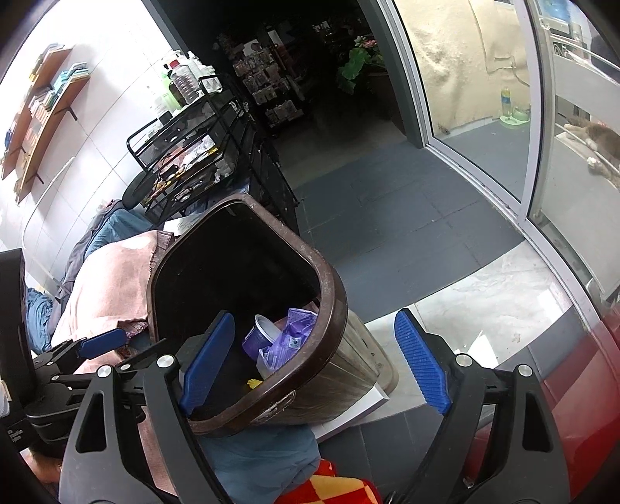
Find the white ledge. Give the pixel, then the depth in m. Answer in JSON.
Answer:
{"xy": [372, 403], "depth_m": 0.357}

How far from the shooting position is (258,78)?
2.379 meters

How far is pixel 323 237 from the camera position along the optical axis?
1.183 metres

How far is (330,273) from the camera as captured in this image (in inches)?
7.01

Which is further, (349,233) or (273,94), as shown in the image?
(273,94)

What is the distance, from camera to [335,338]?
0.151 metres

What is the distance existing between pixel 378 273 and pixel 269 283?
1.897 feet

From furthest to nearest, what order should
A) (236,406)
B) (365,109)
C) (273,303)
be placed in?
(365,109) → (273,303) → (236,406)

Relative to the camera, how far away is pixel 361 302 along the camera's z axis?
34.47 inches

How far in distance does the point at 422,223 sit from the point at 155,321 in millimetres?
1022

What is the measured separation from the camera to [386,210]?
1117 millimetres

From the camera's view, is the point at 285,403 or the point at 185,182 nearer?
the point at 285,403

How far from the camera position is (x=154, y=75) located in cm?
54.9

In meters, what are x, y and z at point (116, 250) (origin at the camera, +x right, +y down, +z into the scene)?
(-0.396, 0.000, 0.355)

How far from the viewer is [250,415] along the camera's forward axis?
5.22 inches

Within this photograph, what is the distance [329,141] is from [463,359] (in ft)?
6.993

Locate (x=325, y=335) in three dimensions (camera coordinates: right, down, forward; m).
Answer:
(0.007, 0.055, 0.148)

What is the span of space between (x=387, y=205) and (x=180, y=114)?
990 mm
